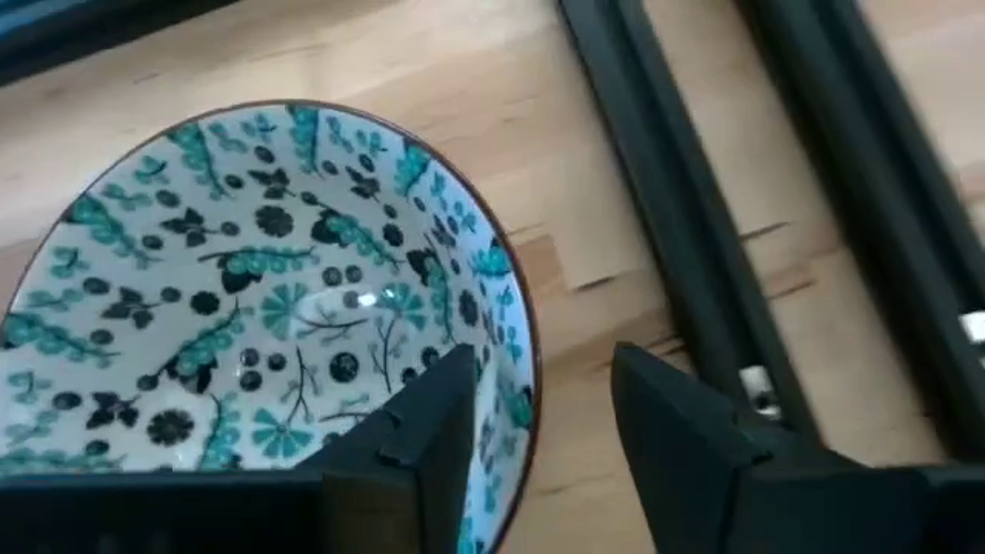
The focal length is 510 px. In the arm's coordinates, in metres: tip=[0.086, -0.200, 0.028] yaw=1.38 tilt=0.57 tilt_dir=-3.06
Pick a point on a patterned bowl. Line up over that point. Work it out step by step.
Patterned bowl: at (279, 260)
Spot straight below the gripper: (564, 368)
Error right in the picture ≈ -0.077 m
Error up in the picture ≈ 0.029 m
Picture right, in the arm's axes = (cos(yaw), sin(yaw)) = (cos(1.38), sin(1.38)) = (0.190, 0.982)
Picture up, in the arm's axes = (-sin(yaw), cos(yaw)) = (-0.982, 0.190)
Move = error right · picture right + error up · picture up = -0.077 · (0.190, 0.982) + 0.029 · (-0.982, 0.190) = (-0.043, -0.070) m
Goal = tip + move = (0.086, -0.200) + (-0.043, -0.070) = (0.043, -0.270) m
Length of the move = √((-0.043)² + (-0.070)²) = 0.082 m
Lined up to begin with (within 0.02 m)? 0.082 ≥ 0.02, so no
